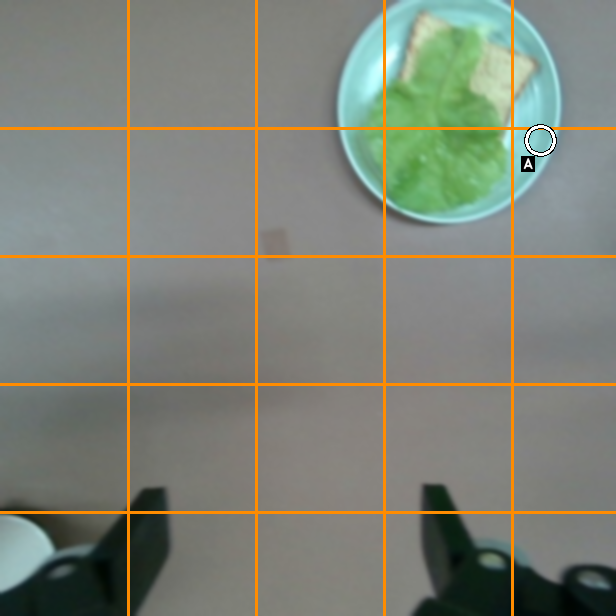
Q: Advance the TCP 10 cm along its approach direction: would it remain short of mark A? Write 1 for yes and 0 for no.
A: 1
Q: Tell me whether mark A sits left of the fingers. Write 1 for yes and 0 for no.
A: 0
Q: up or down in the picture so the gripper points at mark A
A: Up.
